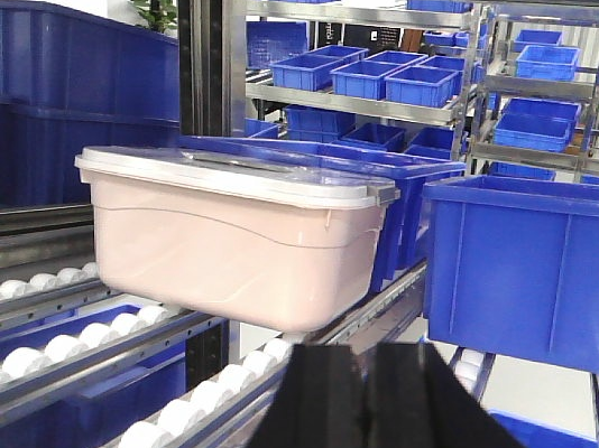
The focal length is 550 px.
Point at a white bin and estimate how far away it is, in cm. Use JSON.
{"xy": [230, 243], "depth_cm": 52.9}
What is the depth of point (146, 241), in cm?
56.5
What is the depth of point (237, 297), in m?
0.543
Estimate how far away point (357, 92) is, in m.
2.591
